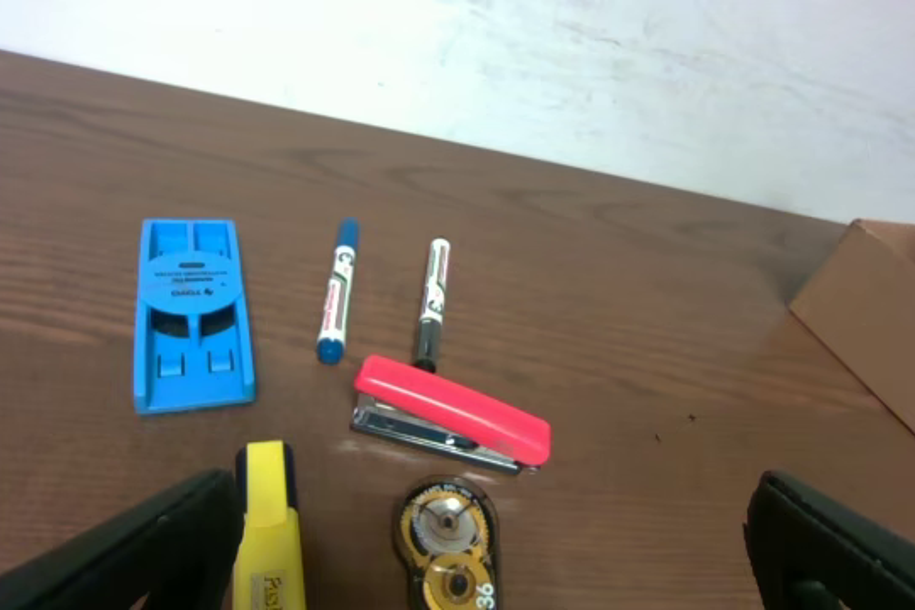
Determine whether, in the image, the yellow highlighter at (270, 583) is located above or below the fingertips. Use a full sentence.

The yellow highlighter at (270, 583) appears below the fingertips in the image.

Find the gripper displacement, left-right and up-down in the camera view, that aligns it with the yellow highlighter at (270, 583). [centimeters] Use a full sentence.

To face the yellow highlighter at (270, 583) head-on, the hand should translate 8.2 cm left and 11.1 cm down.

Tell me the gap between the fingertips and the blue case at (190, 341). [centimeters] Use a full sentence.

From the fingertips, the distance to the blue case at (190, 341) comes to 24.5 cm.

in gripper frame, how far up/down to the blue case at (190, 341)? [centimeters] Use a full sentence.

For the arm to point straight at the blue case at (190, 341), its up/down shift in gripper coordinates is 7.0 cm down.

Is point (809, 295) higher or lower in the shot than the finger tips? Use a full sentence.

Point (809, 295) is higher in the shot.

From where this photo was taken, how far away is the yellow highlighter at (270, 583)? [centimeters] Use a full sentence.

The distance between the camera and the yellow highlighter at (270, 583) comes out to 20.5 cm.

